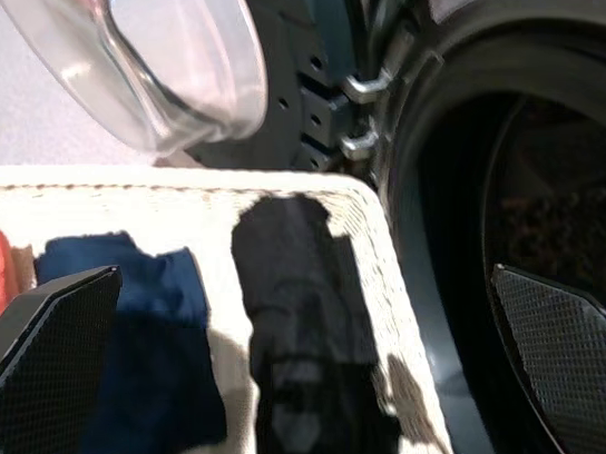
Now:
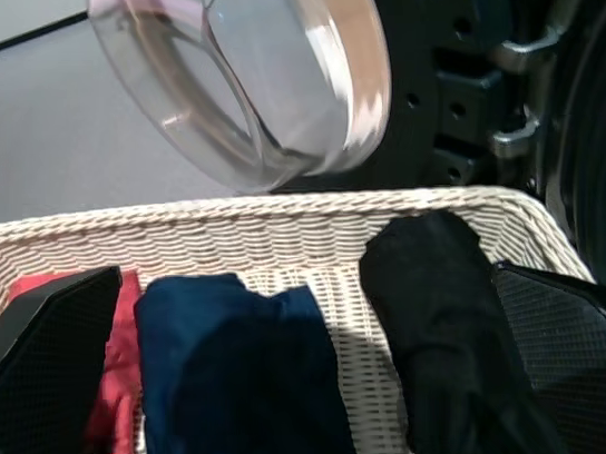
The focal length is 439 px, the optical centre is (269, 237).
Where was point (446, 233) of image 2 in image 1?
[299, 215]
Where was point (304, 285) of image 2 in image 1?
[185, 247]
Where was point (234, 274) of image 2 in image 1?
[126, 232]
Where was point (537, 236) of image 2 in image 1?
[368, 221]
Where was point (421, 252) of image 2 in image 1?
[279, 229]
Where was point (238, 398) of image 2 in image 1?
[122, 341]
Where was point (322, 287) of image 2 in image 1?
[202, 247]
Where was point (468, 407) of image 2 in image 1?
[289, 353]
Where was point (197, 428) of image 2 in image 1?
hidden
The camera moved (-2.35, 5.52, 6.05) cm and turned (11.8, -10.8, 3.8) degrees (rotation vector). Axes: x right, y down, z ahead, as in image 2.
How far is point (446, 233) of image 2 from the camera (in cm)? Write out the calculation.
In image 1: (299, 215)
Lens distortion: small
With the camera's turn undone = (299, 215) rotated by (-11.8, 10.8, -3.8) degrees = (387, 302)
Parallax in y = 302 - 233 = 69 px
Pixels from centre = 302 - 237 = 65 px
Depth = (focal length * move down - pixels from centre * move ahead) / parallax = (439 * 5.52 - 65 * 6.05) / 69 = (2423.28 - 393.25) / 69 = 2030.03 / 69 = 29.4 cm
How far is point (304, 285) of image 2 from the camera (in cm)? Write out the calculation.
In image 1: (185, 247)
Lens distortion: small
With the camera's turn undone = (185, 247) rotated by (-11.8, 10.8, -3.8) degrees = (272, 341)
Parallax in y = 341 - 285 = 56 px
Pixels from centre = 341 - 237 = 104 px
Depth = (focal length * move down - pixels from centre * move ahead) / parallax = (439 * 5.52 - 104 * 6.05) / 56 = (2423.28 - 629.2) / 56 = 1794.08 / 56 = 32.0 cm
